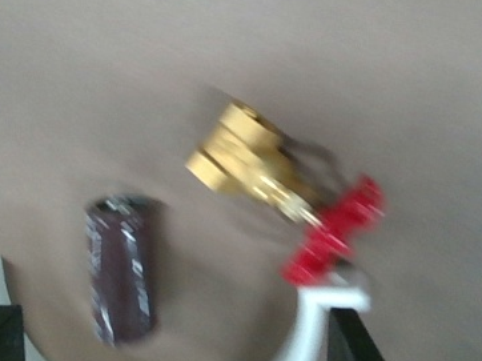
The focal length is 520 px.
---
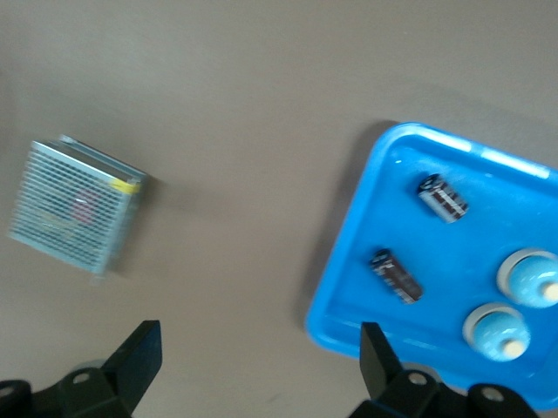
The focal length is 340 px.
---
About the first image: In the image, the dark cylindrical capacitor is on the left.
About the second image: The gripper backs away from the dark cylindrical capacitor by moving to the left.
